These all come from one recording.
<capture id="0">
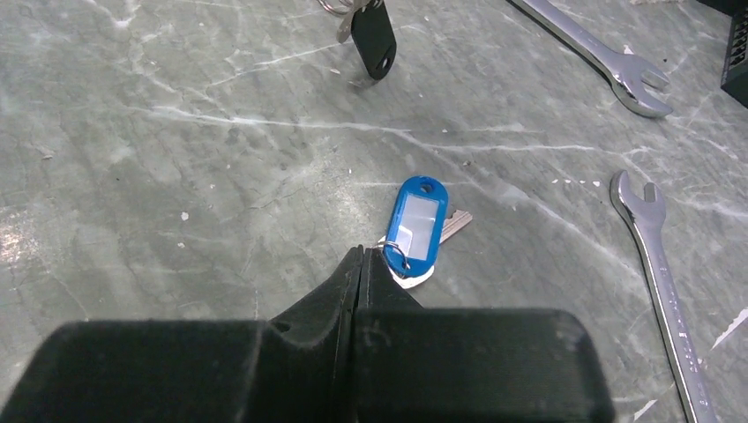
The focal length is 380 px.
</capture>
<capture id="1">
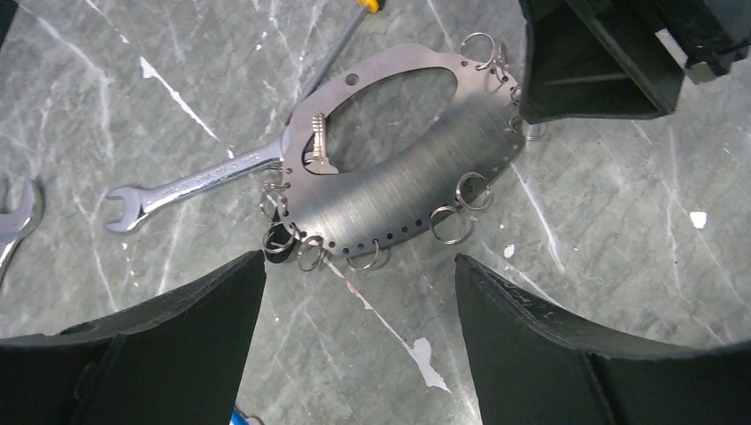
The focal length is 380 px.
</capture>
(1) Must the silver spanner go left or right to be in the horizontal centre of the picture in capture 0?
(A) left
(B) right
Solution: A
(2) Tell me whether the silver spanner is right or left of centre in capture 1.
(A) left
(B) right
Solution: A
